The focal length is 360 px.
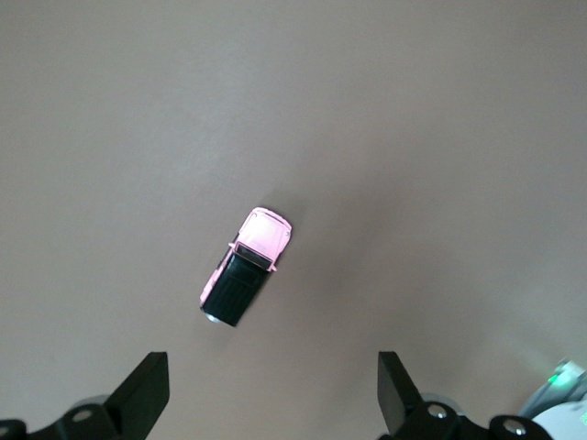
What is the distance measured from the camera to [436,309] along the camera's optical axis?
44.1cm

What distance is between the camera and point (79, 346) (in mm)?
409

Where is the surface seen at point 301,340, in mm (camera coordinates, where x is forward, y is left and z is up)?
(432, -6, -142)

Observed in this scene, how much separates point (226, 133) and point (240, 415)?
34.3 centimetres

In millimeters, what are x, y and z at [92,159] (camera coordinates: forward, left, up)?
(378, 218, 69)

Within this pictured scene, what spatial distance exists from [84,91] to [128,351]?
0.962 ft

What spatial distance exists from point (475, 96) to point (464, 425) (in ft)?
1.300

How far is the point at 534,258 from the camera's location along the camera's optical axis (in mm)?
442

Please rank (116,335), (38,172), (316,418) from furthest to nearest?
(316,418), (116,335), (38,172)

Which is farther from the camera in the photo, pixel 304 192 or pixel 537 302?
pixel 537 302

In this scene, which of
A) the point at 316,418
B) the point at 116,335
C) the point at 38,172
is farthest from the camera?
the point at 316,418

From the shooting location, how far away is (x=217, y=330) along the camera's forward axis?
422mm

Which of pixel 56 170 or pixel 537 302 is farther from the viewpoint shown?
pixel 537 302

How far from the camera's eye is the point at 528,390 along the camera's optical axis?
0.473m

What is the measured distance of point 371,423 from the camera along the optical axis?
459 millimetres

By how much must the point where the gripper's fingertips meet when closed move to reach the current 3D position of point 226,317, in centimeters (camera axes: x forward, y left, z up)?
(20.3, 6.2, -3.5)

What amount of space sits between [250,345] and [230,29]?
1.163 ft

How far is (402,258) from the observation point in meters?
0.426

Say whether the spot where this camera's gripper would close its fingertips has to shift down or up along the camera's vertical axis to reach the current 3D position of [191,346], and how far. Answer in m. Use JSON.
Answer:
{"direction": "down", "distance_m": 0.084}

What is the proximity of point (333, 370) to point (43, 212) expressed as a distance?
38.0cm

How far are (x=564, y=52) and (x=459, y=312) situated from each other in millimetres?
326

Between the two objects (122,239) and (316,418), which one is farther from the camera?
(316,418)

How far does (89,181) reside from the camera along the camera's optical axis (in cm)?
38.1

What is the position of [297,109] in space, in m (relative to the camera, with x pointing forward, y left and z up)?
(0.388, -0.001, 0.125)

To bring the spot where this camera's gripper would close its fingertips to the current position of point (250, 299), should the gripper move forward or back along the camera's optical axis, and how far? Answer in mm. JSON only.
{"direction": "forward", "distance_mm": 206}

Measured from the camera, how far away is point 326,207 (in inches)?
16.10

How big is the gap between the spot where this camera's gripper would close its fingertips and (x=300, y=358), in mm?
291
